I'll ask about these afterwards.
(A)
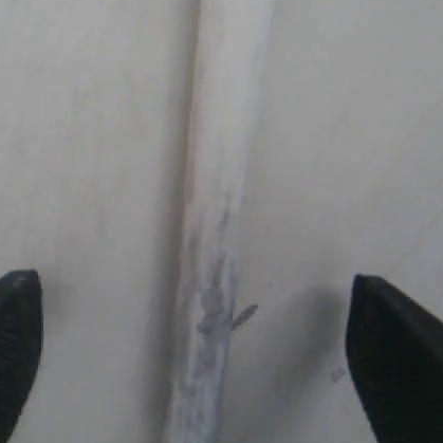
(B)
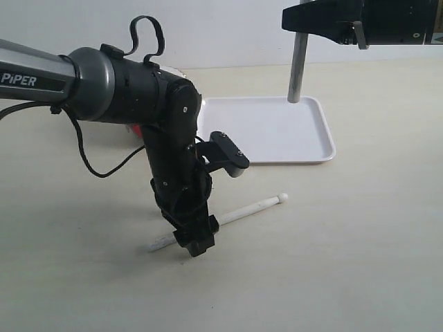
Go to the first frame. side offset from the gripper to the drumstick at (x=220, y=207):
right 0.3 cm
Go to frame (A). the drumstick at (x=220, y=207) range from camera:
11.3 cm
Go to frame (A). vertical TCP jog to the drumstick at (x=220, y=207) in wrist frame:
up 2.5 cm
